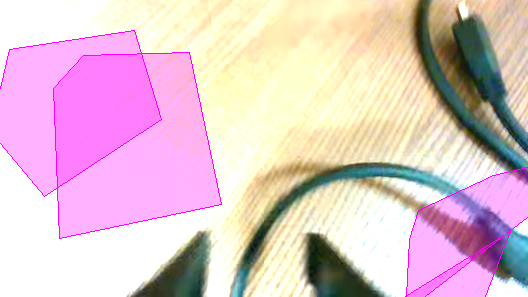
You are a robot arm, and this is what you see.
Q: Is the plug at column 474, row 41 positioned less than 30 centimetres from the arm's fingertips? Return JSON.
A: {"estimate": true}
